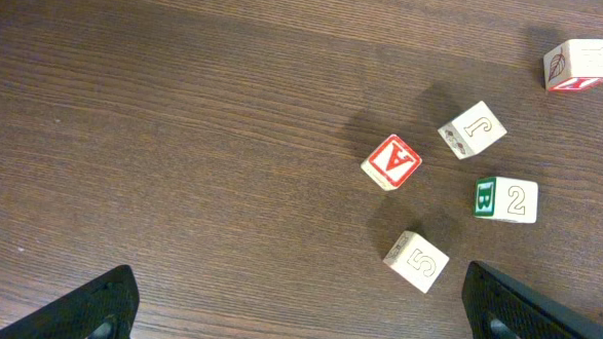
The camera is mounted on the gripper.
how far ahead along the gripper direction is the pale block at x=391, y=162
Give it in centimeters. 14.8 centimeters
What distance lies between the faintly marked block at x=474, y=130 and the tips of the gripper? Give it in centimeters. 20.6 centimeters
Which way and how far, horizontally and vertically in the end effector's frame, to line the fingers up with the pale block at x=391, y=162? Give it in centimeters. right 6.5 centimeters; down 3.3 centimeters
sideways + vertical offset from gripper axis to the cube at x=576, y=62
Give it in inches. right 8.3 inches; up 1.2 inches
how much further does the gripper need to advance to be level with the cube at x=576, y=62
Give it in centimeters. 19.3 centimeters
